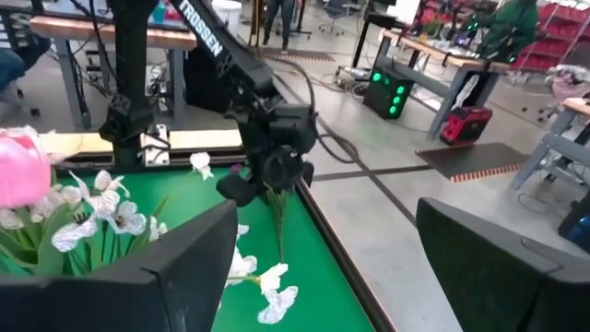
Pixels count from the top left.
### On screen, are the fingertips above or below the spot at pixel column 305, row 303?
above

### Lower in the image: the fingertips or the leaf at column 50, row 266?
the leaf at column 50, row 266

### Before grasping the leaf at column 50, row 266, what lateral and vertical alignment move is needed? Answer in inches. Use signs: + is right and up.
-7.9, -4.0

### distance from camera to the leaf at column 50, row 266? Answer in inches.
9.1

